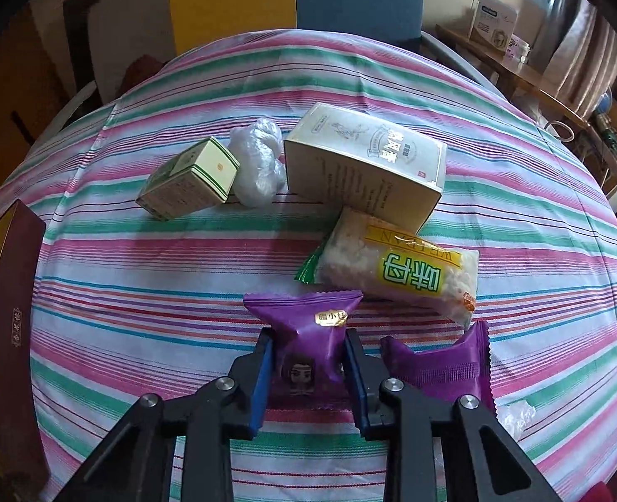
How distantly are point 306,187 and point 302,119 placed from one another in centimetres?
4.7

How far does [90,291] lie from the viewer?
14.3 cm

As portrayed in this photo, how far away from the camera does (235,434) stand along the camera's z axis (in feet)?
0.193

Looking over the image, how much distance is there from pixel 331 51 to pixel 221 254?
264 mm

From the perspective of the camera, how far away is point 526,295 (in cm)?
14.5

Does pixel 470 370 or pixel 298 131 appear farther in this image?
pixel 298 131

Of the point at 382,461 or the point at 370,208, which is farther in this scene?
the point at 370,208

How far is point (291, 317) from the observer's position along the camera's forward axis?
0.104 meters

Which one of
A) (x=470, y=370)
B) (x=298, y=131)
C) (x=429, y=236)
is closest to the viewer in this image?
(x=470, y=370)

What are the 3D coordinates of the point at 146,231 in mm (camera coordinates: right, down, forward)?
(-125, -17, 168)

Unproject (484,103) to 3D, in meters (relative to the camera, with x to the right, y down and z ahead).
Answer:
(0.255, -0.221, 0.263)

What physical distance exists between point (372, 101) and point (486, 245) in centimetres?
18.9

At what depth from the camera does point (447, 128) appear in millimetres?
231

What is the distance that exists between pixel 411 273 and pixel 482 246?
0.296 ft

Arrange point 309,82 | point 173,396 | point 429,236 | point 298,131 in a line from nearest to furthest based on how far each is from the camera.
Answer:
point 173,396, point 298,131, point 429,236, point 309,82

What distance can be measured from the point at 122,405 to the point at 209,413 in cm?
11.4

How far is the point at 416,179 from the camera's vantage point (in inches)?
5.07

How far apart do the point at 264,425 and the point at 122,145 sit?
12.34 inches

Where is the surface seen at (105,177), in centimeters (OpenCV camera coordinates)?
(-21.3, -8.2, 20.0)

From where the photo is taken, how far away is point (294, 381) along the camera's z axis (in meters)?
0.095

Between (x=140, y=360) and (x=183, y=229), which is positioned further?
(x=183, y=229)

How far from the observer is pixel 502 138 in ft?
0.776

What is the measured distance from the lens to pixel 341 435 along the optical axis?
10.9 cm
